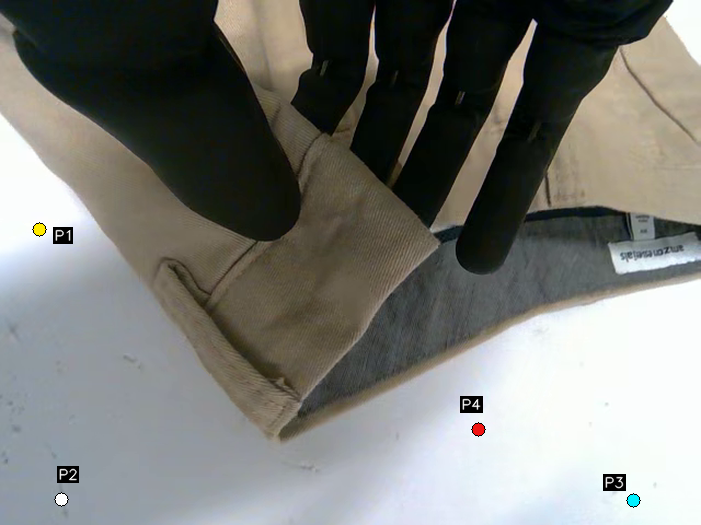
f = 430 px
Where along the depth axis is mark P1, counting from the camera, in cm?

12.7cm.

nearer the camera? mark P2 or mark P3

Mark P2.

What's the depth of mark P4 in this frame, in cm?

16.5cm.

